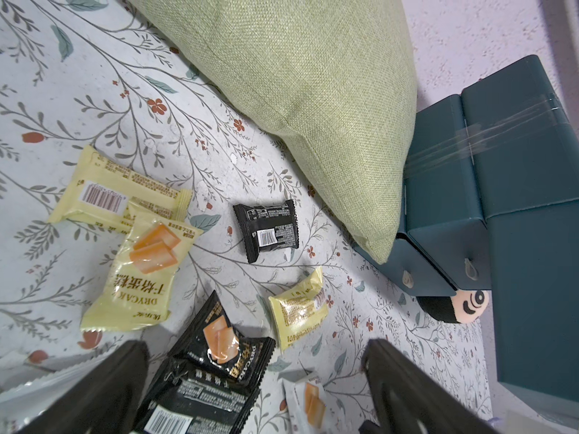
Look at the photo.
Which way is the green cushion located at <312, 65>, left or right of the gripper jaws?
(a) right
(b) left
(a) right
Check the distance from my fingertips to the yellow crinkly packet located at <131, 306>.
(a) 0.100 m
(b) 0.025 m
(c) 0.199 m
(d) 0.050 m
(a) 0.100 m
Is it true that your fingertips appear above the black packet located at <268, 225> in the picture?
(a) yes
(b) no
(b) no
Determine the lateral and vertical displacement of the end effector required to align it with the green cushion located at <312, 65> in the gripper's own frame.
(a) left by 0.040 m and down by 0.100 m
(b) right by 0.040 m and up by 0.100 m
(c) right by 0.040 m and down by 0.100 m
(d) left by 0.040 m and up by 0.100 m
(b) right by 0.040 m and up by 0.100 m
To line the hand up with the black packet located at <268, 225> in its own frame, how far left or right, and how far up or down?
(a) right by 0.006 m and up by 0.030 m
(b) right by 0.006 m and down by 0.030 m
(b) right by 0.006 m and down by 0.030 m
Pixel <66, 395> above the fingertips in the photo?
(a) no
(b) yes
(a) no
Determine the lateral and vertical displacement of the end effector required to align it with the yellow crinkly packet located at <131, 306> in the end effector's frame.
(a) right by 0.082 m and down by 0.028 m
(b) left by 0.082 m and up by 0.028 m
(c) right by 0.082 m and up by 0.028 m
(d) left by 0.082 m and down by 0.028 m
(d) left by 0.082 m and down by 0.028 m
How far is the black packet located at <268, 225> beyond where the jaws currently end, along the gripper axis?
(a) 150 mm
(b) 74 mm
(a) 150 mm
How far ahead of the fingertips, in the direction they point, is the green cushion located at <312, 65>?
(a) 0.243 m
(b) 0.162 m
(b) 0.162 m
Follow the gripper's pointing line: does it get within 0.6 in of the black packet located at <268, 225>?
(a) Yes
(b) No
(b) No
